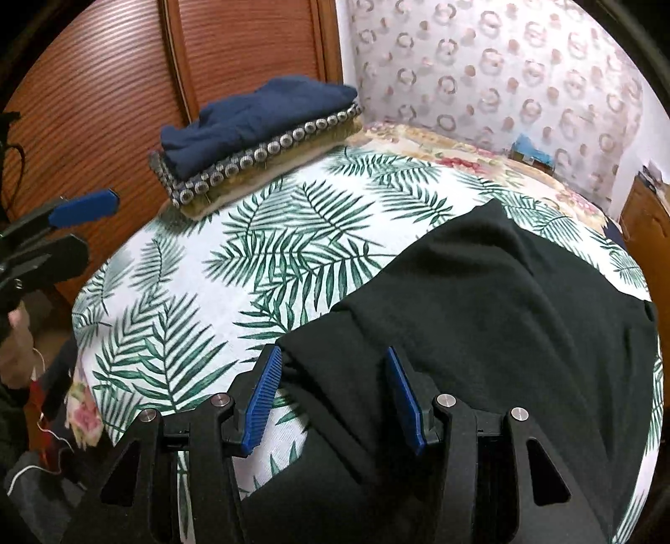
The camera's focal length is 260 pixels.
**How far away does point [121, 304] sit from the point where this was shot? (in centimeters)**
About 21.0 centimetres.

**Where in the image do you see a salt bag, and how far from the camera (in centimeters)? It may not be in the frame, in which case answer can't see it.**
can't see it

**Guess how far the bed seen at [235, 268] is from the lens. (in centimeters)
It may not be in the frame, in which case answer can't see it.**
About 23.0 centimetres.

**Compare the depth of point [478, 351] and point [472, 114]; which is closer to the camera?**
Point [478, 351].

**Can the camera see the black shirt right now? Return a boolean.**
True

